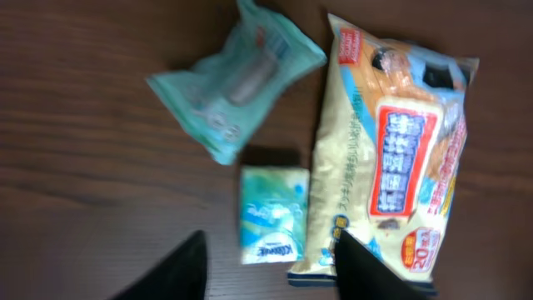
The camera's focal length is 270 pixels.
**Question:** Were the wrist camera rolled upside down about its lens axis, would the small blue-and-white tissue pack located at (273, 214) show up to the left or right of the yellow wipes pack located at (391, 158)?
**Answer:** Right.

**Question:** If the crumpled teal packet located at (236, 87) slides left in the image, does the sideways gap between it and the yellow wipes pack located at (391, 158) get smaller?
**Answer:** No.

